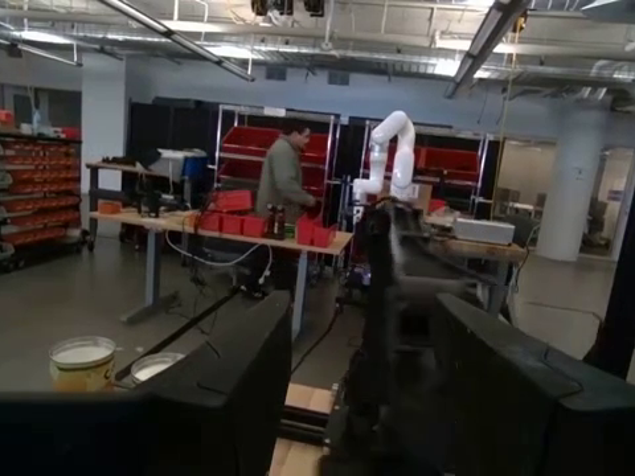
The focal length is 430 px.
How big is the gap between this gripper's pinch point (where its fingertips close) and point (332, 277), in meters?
4.725

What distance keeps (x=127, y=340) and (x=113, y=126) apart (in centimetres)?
333.9

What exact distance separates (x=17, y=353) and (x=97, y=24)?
384.0cm

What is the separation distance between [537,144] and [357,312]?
10.700 feet

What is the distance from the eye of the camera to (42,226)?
4687mm

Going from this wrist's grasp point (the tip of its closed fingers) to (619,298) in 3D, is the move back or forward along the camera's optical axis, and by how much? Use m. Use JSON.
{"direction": "forward", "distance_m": 0.495}

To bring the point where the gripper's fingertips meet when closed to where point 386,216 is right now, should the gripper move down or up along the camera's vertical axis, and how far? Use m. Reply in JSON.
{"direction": "up", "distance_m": 0.049}

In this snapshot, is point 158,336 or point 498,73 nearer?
point 158,336

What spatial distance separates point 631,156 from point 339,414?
6.021m

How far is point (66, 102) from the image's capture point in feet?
17.555

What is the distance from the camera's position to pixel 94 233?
5.397 m

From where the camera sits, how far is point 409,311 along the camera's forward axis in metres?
0.372

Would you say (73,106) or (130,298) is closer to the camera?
(130,298)

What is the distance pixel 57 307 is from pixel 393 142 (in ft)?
9.598

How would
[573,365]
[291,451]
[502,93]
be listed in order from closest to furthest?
[573,365]
[291,451]
[502,93]

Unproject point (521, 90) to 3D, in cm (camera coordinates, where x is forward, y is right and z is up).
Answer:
(508.0, 246.9, 178.0)

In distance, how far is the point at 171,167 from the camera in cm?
443.8

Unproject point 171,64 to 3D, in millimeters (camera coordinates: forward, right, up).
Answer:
(5419, -1828, 2179)

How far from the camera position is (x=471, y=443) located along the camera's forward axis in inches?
3.30

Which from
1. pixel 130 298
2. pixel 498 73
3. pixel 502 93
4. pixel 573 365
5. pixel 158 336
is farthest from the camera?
pixel 502 93

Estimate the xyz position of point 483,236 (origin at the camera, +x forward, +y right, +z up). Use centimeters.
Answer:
(223.5, 87.8, 1.0)

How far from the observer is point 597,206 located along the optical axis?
531.2 centimetres

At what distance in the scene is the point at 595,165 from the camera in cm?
512.8

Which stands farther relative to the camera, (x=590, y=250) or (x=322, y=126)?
(x=590, y=250)

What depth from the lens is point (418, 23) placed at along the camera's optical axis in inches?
163.12

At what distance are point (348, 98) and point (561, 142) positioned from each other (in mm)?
2675

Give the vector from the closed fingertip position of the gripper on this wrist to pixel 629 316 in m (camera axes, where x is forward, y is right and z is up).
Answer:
(0.495, 0.441, -0.095)
